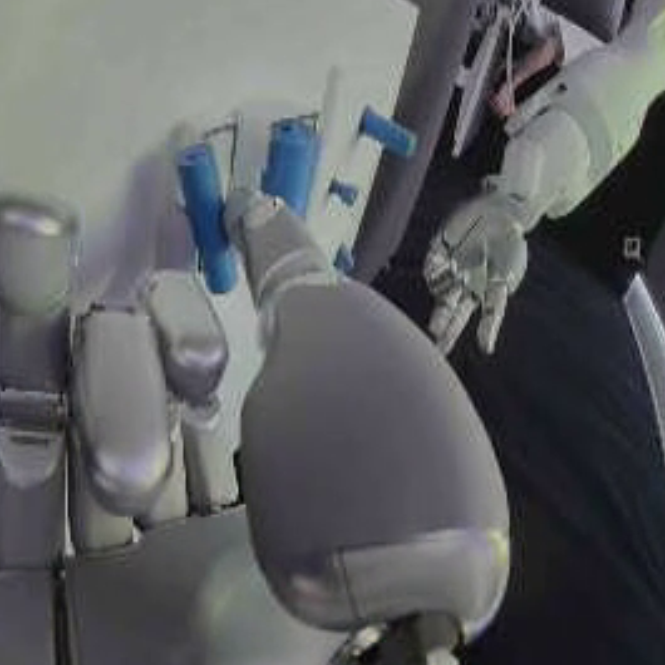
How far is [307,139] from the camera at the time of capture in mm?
149

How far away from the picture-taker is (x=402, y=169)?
1.637ft

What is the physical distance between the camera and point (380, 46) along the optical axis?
24.0cm

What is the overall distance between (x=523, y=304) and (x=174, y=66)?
1797 mm

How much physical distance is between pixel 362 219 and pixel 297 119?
265mm

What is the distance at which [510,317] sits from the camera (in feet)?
4.811

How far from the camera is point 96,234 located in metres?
0.099

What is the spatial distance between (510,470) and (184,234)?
3.730 feet

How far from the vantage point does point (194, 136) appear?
0.122m

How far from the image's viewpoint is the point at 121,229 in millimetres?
109

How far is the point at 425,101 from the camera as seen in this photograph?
45.2cm

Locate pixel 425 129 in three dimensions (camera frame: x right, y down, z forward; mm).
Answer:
(166, -263, 525)

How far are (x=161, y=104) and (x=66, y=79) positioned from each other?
0.039 meters

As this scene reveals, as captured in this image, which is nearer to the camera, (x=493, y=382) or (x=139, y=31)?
(x=139, y=31)

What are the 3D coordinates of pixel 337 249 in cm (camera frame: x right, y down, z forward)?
(0.6, -6.8, 34.6)

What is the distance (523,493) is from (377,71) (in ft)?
3.535

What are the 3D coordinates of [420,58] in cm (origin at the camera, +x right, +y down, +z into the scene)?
(11.9, -25.4, 35.5)

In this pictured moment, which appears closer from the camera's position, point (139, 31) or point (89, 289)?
point (139, 31)

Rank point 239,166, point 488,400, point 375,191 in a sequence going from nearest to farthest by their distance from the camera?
1. point 239,166
2. point 375,191
3. point 488,400

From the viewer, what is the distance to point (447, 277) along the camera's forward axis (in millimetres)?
399

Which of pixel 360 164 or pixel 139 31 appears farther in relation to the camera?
pixel 360 164

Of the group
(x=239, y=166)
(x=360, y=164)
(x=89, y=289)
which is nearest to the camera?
(x=89, y=289)

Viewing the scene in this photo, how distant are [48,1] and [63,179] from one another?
0.046m
